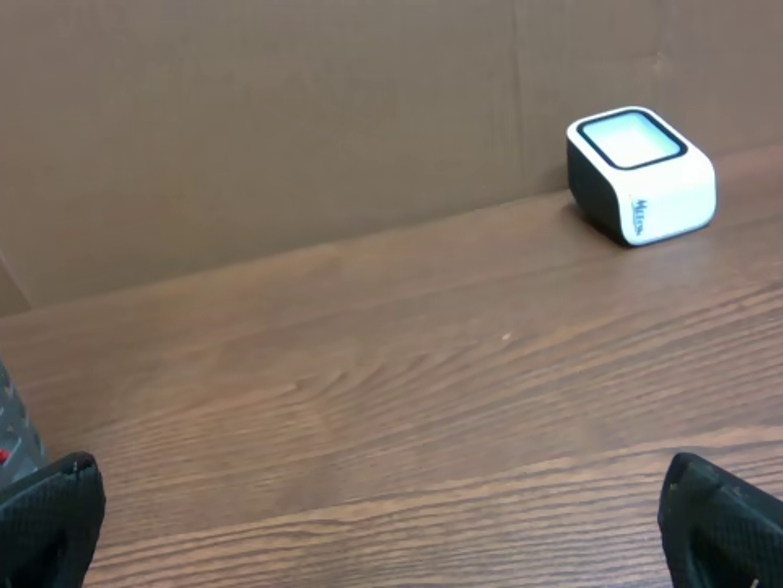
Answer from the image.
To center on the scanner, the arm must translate right.
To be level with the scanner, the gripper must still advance 370 mm.
